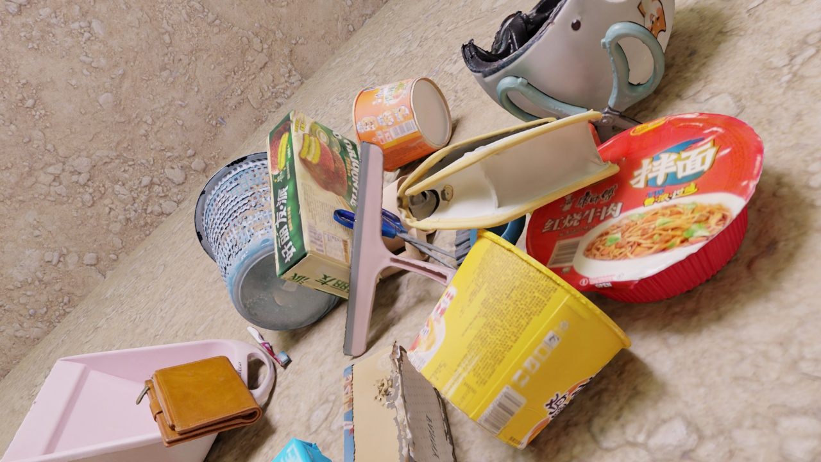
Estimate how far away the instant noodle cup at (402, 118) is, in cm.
98.4
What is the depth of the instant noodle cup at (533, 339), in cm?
43.5
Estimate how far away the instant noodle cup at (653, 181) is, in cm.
47.9
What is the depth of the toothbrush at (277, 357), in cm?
85.5
